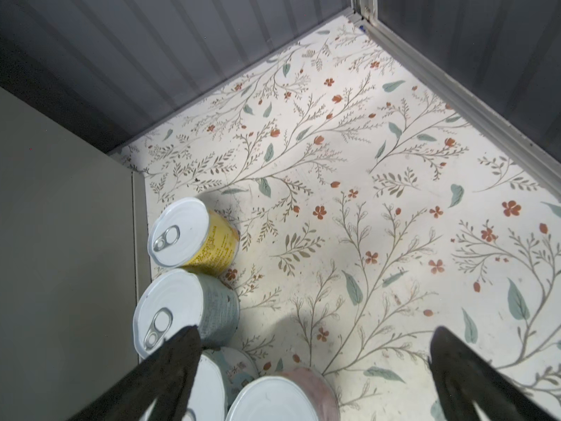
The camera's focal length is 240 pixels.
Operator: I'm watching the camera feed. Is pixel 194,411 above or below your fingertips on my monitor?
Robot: below
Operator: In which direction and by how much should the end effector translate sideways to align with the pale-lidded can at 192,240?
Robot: left: 126mm
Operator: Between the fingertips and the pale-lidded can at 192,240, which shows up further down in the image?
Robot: the fingertips
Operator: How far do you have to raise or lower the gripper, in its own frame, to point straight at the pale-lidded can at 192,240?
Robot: down: 55mm
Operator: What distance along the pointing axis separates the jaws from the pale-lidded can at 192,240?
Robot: 146mm
